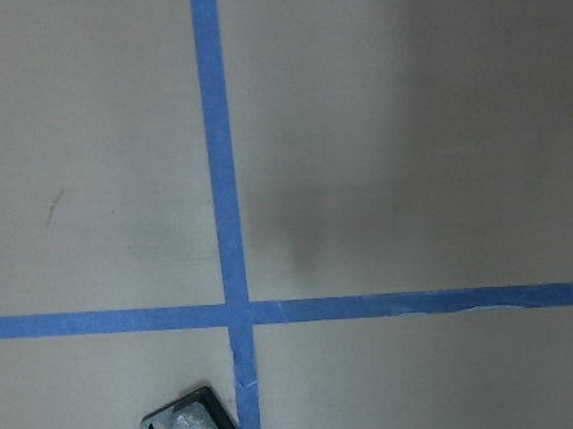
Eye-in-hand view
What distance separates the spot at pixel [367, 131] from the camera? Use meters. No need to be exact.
0.24
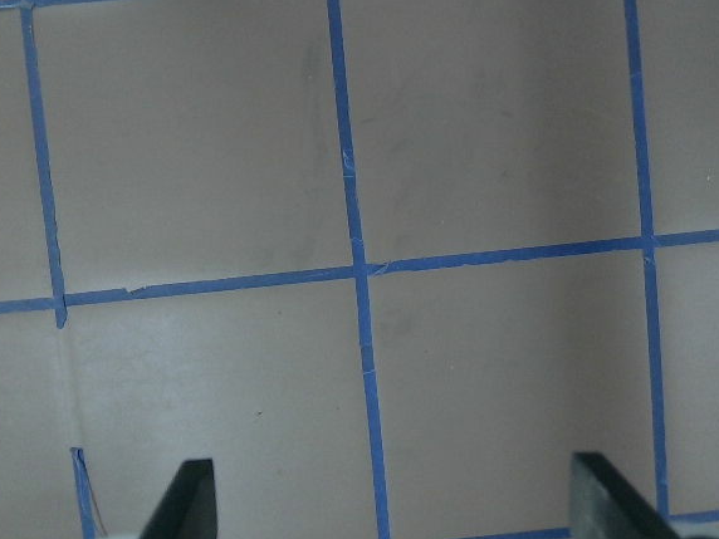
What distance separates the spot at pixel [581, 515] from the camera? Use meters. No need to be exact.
0.14
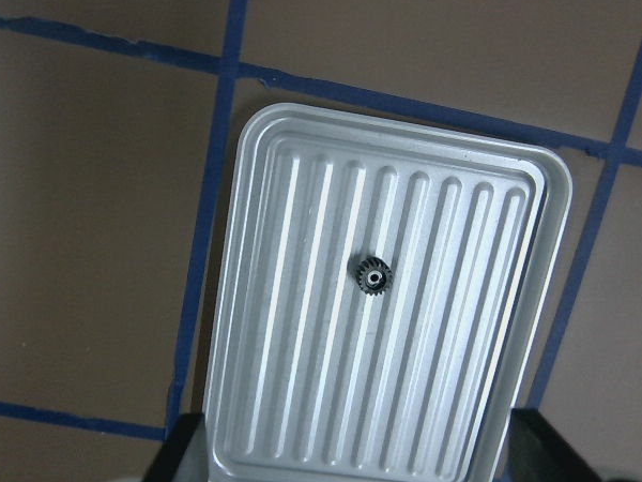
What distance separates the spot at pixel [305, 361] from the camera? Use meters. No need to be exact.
0.32
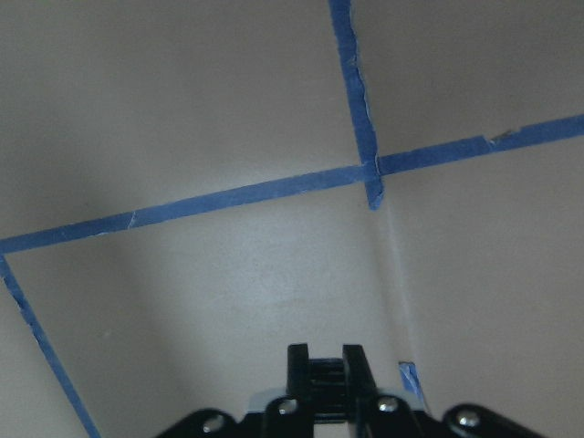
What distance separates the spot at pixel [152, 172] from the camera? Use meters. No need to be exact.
0.23
